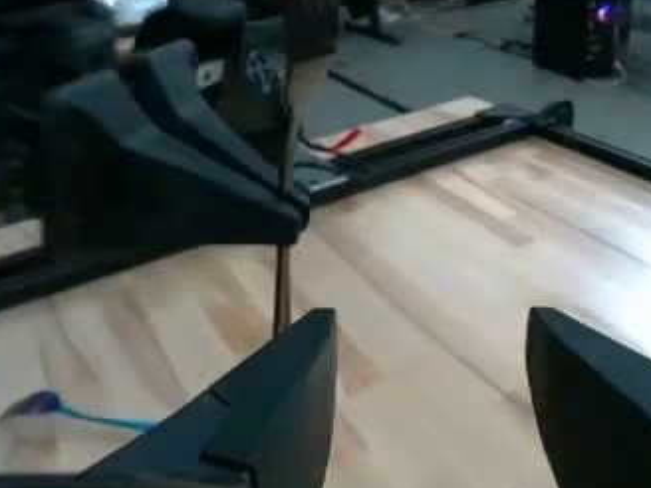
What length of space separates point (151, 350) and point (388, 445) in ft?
0.73

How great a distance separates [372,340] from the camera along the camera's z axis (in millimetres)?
518

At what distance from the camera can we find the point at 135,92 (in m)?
0.22

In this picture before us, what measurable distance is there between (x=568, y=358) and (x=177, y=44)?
0.19 meters

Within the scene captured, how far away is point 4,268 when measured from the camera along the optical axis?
2.177 feet

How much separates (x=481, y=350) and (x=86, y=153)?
0.37m

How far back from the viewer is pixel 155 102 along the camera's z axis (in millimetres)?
221

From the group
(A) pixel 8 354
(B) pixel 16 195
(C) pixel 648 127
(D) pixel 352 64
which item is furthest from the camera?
(D) pixel 352 64

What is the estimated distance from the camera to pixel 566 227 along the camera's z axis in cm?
63.2

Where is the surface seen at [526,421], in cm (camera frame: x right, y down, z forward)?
(13.4, 11.8, 42.2)

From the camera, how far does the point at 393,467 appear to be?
406 millimetres

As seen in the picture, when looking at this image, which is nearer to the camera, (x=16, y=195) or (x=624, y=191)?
(x=16, y=195)

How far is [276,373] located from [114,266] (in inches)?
24.27

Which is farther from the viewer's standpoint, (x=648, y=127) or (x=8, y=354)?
(x=648, y=127)

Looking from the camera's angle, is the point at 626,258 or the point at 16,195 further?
the point at 626,258

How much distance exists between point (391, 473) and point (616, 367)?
13.68 inches

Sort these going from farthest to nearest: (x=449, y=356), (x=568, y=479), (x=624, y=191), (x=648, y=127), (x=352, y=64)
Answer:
(x=352, y=64), (x=648, y=127), (x=624, y=191), (x=449, y=356), (x=568, y=479)

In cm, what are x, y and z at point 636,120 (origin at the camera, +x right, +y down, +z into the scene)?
(153.0, -61.2, 304.5)

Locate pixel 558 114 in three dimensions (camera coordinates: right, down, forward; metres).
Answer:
(0.311, -0.173, 0.835)

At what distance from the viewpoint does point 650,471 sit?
0.222 ft

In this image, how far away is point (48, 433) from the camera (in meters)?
0.47

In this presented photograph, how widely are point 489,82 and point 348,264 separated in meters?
3.42

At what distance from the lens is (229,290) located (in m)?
0.61
